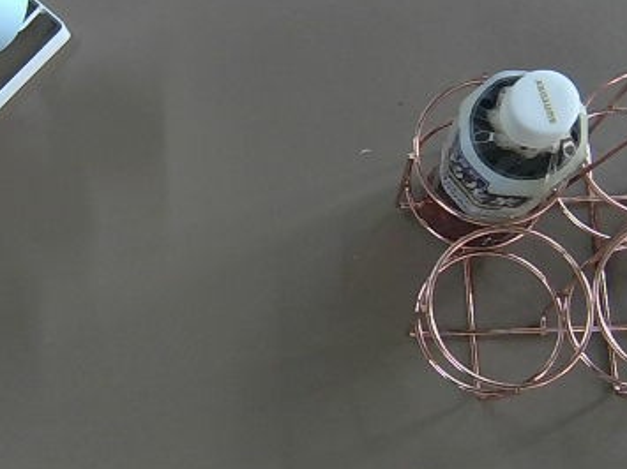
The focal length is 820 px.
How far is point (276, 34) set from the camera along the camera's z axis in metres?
0.606

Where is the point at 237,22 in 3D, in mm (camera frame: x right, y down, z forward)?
(-56, -157, 609)

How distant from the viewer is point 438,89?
1.945 ft

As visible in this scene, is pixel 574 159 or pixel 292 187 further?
pixel 292 187

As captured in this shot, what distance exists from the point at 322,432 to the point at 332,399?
0.89 inches

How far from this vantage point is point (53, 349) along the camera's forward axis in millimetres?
550

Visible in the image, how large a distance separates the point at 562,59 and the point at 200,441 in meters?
0.367

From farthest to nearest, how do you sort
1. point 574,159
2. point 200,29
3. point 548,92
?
1. point 200,29
2. point 574,159
3. point 548,92

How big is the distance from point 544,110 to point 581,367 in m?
0.245

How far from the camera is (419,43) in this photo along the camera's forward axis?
1.975 feet

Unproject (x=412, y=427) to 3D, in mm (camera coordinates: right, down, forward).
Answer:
(64, 125, 534)

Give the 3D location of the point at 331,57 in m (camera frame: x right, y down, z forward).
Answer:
(0.013, -0.129, 0.601)

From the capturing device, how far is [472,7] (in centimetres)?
60.8

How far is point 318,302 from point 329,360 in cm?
4.0

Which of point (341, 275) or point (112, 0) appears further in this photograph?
point (112, 0)

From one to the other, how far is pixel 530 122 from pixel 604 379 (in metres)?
0.249

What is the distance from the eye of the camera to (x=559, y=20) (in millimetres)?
604

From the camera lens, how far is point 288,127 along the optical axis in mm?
588

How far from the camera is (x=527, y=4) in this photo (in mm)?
608

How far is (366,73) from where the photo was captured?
0.597m

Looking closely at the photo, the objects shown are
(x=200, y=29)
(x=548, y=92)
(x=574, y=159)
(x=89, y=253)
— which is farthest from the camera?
(x=200, y=29)

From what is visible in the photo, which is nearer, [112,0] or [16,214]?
[16,214]

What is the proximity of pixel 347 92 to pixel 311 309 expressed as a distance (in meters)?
0.159
